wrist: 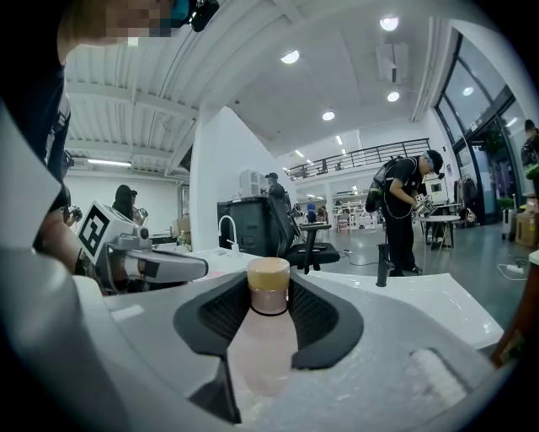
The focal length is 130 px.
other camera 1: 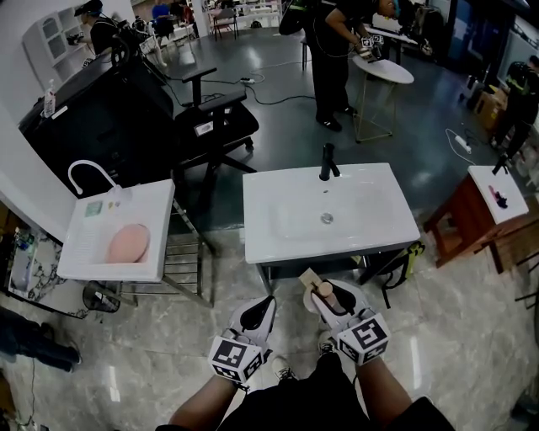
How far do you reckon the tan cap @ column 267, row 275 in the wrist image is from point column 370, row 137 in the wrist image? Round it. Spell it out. six hundred eighty centimetres
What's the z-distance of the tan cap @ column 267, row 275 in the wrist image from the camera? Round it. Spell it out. eight centimetres
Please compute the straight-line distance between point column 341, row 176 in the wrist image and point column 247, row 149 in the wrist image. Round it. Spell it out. four hundred nine centimetres
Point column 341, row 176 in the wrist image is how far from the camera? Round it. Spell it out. four hundred eighty-six centimetres
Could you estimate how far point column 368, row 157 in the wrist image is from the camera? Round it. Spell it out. four hundred twenty-three centimetres
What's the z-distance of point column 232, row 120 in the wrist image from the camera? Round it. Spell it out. two hundred sixty-one centimetres
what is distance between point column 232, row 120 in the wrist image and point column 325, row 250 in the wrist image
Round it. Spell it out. three hundred thirty-two centimetres
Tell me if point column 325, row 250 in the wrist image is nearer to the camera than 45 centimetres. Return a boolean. false
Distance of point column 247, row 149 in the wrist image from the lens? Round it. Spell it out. two hundred ninety-one centimetres
